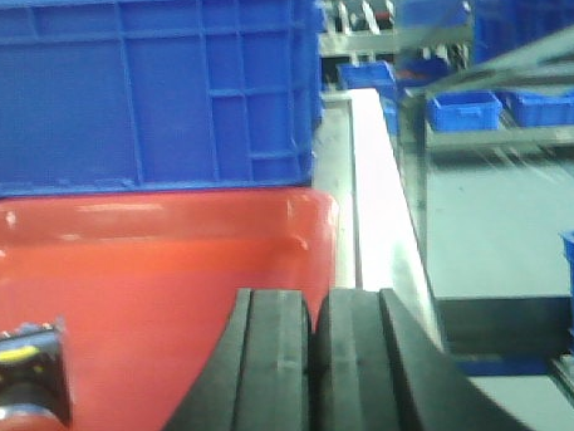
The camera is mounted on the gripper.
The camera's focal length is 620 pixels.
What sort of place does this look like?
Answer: It looks like an industrial or storage area with plastic crates and metal framing.
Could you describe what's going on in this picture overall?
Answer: A dark two-fingered gripper reaches in from the bottom edge, over an open red bin with a dark object at its lower left. A large blue plastic crate stands behind the bin. More blue crates and metal framing are visible in the background.
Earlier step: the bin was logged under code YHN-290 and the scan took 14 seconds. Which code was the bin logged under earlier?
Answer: The bin was logged under code YHN-290.
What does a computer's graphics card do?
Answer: It processes and produces the images shown on the screen.
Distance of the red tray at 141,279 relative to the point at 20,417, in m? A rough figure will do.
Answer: around 0.17 metres
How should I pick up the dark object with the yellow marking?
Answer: Grip it gently by its sides.
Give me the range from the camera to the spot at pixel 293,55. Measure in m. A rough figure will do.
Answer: around 0.49 metres
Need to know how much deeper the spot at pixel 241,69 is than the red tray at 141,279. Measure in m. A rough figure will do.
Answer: around 0.10 metres
